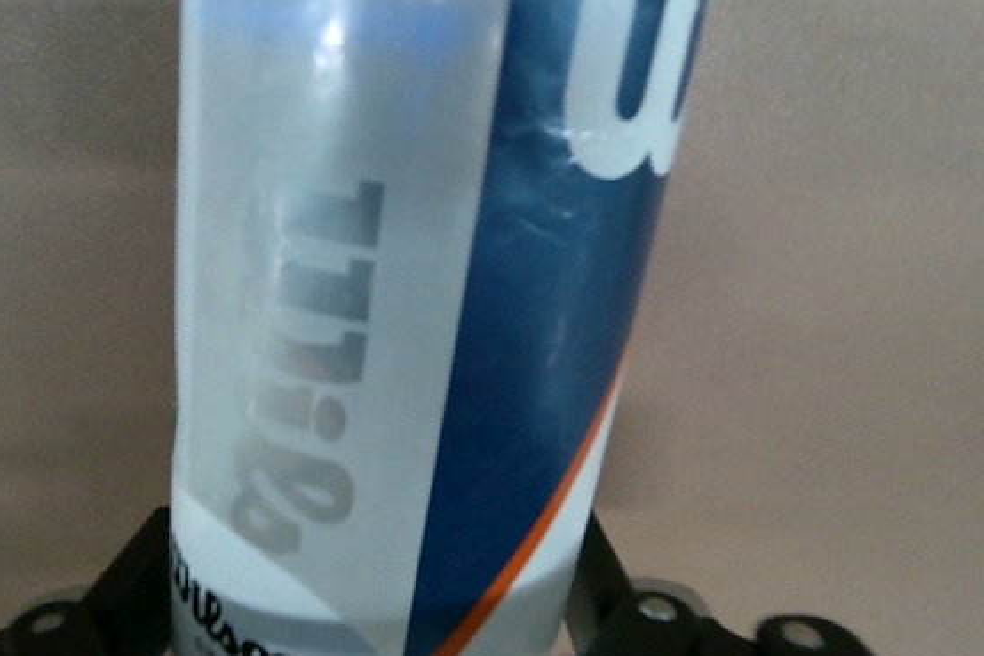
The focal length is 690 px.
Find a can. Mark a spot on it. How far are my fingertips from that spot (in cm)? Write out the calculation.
Where the fingertips would meet: pixel (374, 521), depth ≈ 16.4 cm
Can: pixel (441, 36), depth ≈ 9.3 cm
Forward = object depth − fingertip depth = 9.3 − 16.4 = -7.1 cm
Right of the fingertips ≈ 1.4 cm
Down from the fingertips ≈ -9.2 cm
Distance = √(forward² + right² + down²) = √((-7.1)² + 1.4² + (-9.2)²) = 11.7 cm
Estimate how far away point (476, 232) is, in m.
0.10
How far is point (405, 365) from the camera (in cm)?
10.2
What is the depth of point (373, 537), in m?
0.10
